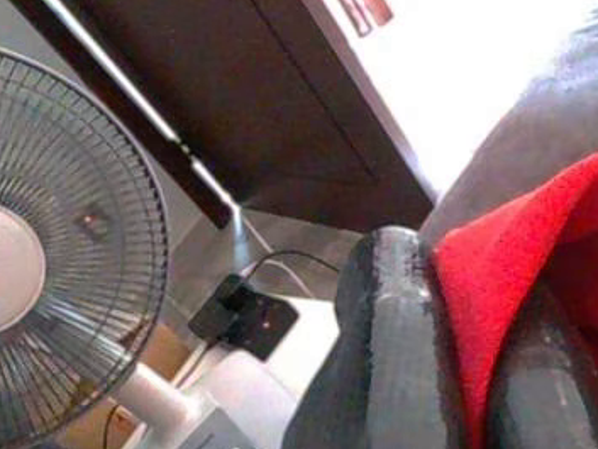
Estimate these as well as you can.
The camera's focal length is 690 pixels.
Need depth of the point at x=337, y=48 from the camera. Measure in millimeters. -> 1118 millimeters
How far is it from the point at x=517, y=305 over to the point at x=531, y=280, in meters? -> 0.003 meters
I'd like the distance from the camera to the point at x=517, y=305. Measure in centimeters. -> 6.6 centimeters
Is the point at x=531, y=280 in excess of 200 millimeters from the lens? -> No
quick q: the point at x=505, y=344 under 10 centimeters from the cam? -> Yes
